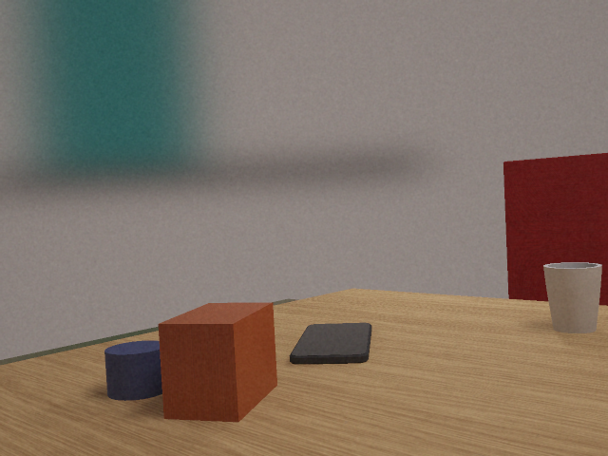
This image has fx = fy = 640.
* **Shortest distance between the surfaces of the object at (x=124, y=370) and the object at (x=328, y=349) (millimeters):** 116
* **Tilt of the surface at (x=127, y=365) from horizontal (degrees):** 90
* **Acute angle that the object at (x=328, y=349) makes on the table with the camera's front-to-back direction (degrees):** 8
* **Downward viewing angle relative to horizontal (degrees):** 2
